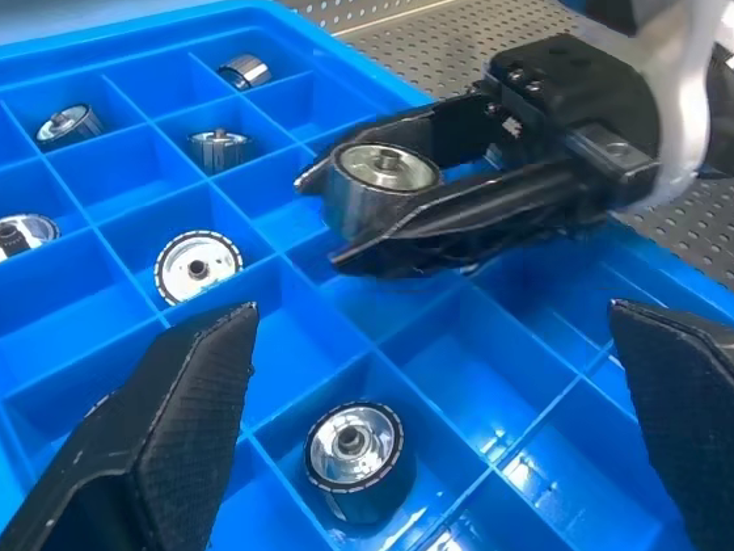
At what distance from the camera does pixel (703, 235) appear? -> Looks like 31.5 centimetres.
At what distance from the camera does pixel (243, 310) appear? -> Looks like 9.8 centimetres.
At what distance from the camera does pixel (641, 356) appear? -> Looks like 9.0 centimetres.
At what distance from the camera does pixel (64, 50) appear? -> Looks like 26.6 centimetres.
At what distance from the camera does pixel (232, 270) appear? -> Looks like 22.1 centimetres.
At what distance from the camera does pixel (439, 474) appear? -> Looks like 18.2 centimetres.
I'm wondering how far pixel (243, 310) is from pixel (64, 50). -> That's roughly 24.7 centimetres.
how far apart pixel (641, 356) and pixel (714, 508) -> It's about 2.6 centimetres.
